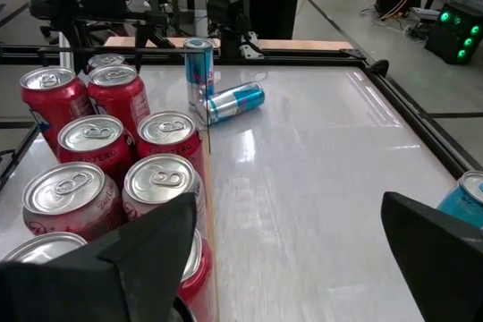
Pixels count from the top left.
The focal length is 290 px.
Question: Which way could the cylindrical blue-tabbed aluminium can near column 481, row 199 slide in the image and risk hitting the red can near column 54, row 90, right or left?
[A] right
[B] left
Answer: B

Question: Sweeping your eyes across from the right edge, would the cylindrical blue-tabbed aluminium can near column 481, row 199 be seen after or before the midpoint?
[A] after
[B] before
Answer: B

